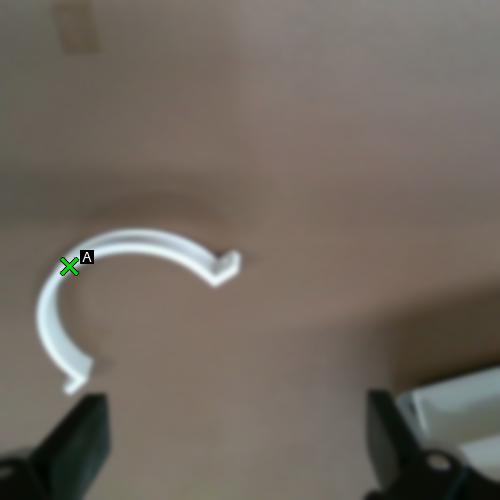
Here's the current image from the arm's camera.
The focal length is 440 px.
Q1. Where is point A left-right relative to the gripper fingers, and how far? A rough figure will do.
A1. 0.14 m left

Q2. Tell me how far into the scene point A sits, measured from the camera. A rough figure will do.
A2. ~0.33 m

